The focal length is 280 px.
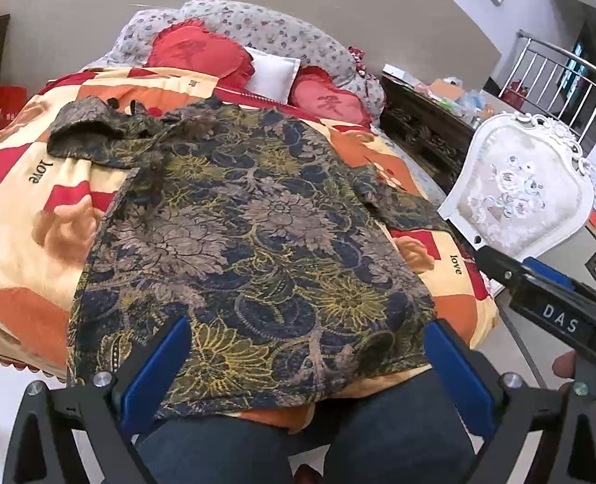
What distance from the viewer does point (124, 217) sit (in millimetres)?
261

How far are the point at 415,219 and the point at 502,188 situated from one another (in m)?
0.382

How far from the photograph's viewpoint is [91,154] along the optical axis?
30.4 cm

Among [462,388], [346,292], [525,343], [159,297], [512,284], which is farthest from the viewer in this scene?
[525,343]

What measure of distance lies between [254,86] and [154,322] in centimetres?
96.1

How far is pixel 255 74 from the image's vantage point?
2.995ft

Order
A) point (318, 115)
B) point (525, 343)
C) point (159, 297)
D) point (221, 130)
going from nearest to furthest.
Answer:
point (159, 297) < point (221, 130) < point (318, 115) < point (525, 343)

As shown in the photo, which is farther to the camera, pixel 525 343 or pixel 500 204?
pixel 525 343

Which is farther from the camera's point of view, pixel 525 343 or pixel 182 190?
pixel 525 343

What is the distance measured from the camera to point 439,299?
47.8cm

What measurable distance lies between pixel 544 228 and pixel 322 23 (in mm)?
1424

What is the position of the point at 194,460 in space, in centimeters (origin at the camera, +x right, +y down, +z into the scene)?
(-7.4, 15.5, 14.4)

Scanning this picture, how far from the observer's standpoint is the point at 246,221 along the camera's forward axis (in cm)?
35.6

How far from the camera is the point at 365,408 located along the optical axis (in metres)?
0.285

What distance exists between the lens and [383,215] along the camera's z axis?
0.582m

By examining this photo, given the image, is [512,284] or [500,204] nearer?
[512,284]

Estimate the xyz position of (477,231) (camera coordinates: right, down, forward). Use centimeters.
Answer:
(58.6, -3.2, 78.6)

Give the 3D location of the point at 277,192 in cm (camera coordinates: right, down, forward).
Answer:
(-3.2, -7.7, 43.3)

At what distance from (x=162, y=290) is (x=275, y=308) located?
108 mm

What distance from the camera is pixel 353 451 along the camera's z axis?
241 millimetres

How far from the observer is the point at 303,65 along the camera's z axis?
1.075 m

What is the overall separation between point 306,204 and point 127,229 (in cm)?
27.1

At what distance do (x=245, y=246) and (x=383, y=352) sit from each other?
0.201 meters
